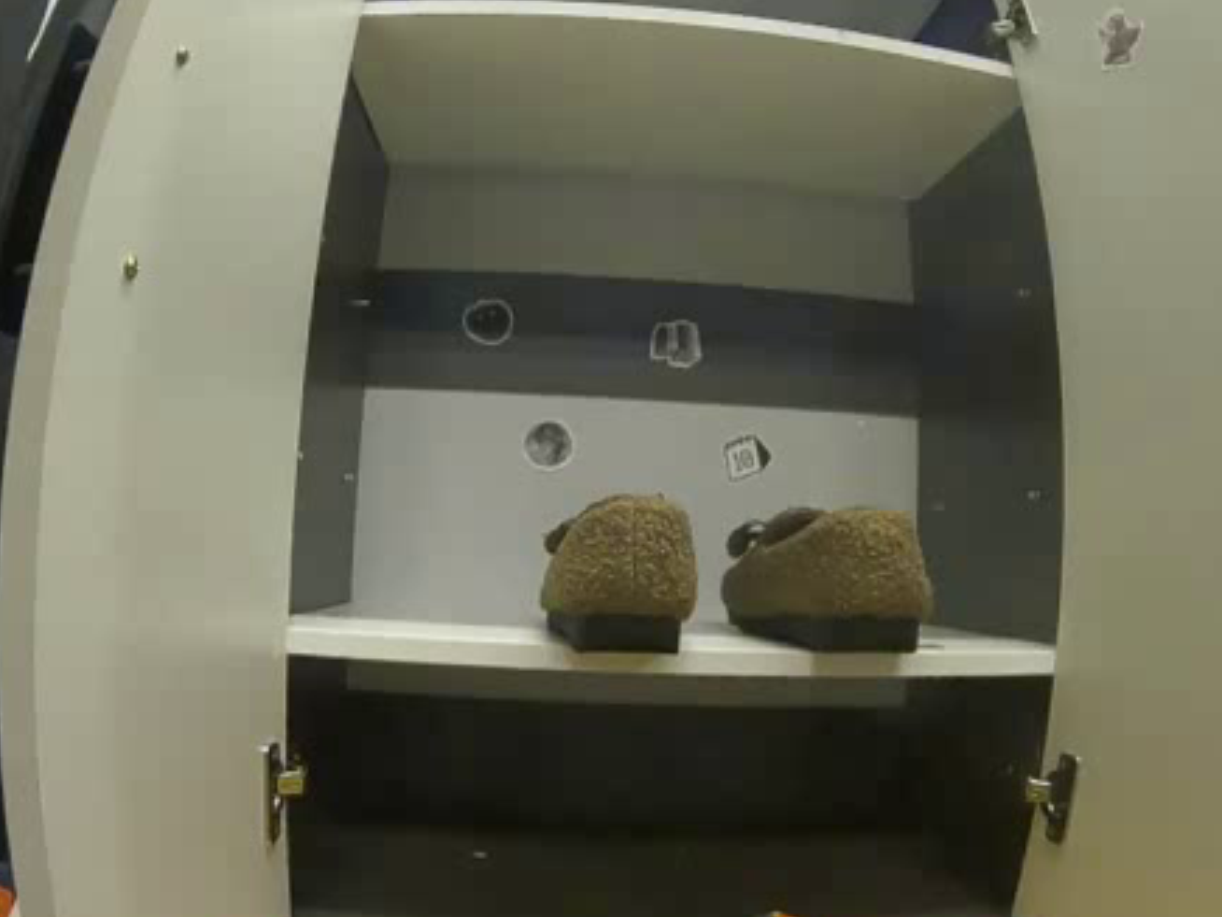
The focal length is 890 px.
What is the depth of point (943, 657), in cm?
47.5
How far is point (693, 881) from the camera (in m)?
0.581
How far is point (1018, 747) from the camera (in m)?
0.514
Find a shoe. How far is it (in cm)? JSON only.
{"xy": [620, 584], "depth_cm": 43.7}
